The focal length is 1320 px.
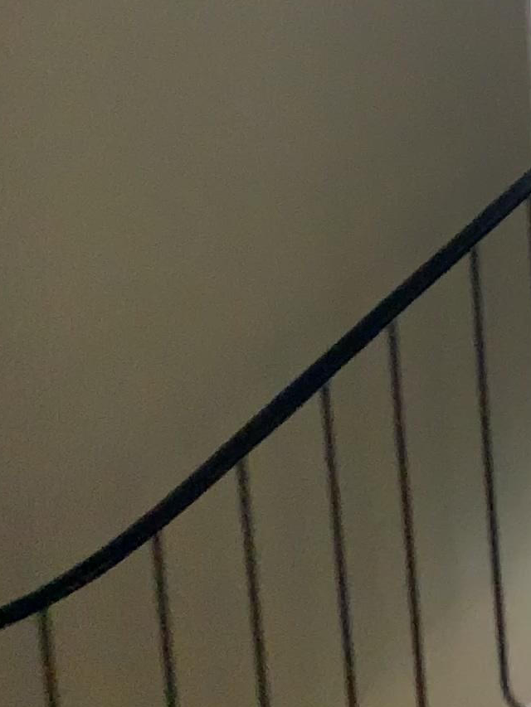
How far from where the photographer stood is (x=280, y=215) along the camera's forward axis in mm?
2232

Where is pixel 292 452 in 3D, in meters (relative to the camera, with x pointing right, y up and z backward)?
(0.05, -0.17, -2.29)

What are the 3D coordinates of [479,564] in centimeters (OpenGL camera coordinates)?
(40, -40, -250)

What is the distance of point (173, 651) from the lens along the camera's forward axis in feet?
7.37

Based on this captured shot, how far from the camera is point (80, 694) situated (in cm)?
215

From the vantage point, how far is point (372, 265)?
7.66ft

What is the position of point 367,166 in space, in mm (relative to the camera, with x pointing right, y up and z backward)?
(179, 331, -2303)

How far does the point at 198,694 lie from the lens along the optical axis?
2283 mm

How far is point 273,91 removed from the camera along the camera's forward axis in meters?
2.20

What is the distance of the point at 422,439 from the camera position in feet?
7.92

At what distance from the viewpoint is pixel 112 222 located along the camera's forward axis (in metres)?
2.09

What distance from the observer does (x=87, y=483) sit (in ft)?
6.96
